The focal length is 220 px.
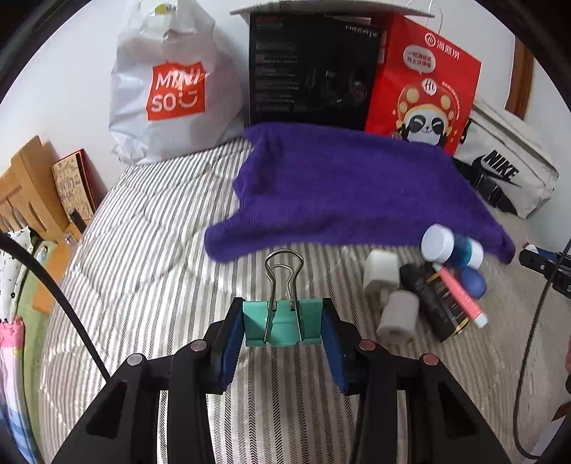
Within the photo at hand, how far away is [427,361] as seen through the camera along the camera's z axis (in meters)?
0.060

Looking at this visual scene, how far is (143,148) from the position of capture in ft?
0.890

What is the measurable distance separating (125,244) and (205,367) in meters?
0.200

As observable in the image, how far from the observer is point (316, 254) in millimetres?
196

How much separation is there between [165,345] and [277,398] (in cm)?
9.1

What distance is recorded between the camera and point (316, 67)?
0.836 ft

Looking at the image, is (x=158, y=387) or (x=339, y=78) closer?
(x=158, y=387)

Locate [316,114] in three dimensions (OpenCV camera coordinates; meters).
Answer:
(0.058, -0.228, 0.321)

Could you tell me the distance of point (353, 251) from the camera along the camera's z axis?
0.199 metres

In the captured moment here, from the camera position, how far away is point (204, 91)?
220 mm

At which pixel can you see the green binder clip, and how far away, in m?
[282,323], 0.106 m

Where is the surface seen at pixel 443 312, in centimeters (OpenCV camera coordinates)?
(14.1, 5.6, 14.7)

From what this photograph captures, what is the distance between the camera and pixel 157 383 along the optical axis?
62 mm

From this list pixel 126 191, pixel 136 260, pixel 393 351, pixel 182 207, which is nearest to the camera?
pixel 393 351

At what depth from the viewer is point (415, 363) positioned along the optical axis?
0.215ft

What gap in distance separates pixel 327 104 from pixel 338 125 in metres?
0.046

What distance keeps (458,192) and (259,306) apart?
356 millimetres

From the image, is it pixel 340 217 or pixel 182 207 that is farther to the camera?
pixel 182 207
